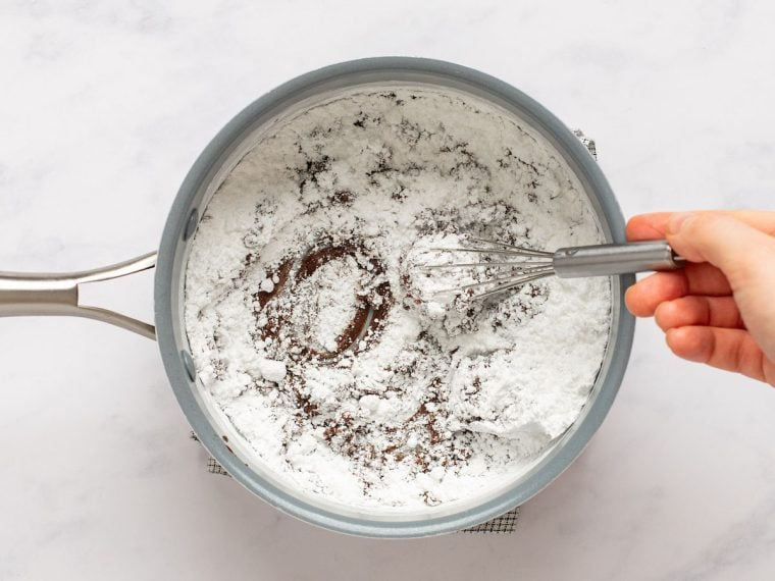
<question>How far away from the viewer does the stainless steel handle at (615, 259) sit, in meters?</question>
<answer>The stainless steel handle at (615, 259) sits about 0.504 m away.</answer>
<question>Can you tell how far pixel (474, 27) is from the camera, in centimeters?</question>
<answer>Its depth is about 62.5 cm.</answer>
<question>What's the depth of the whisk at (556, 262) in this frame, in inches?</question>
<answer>Maybe 20.5 in.</answer>
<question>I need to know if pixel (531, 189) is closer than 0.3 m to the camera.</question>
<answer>Nope</answer>
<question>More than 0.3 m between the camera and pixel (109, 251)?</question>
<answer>Yep</answer>
